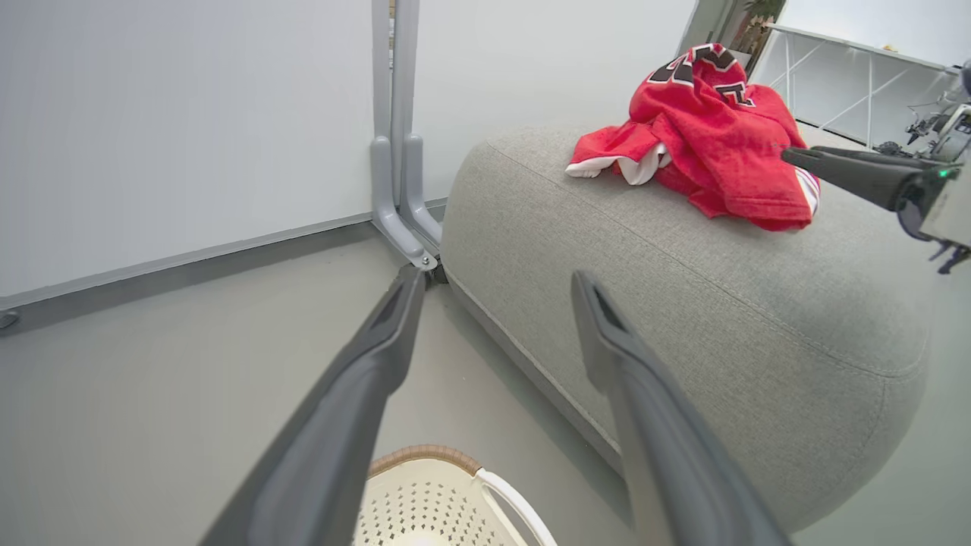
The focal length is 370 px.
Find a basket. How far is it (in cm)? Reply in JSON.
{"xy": [429, 506], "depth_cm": 37.3}
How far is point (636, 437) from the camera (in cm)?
6.5
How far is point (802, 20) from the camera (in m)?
2.90
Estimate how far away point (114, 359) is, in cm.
50.0
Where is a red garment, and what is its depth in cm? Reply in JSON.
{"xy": [719, 120], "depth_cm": 34.0}
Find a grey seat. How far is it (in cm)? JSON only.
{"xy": [777, 315], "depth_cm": 29.3}
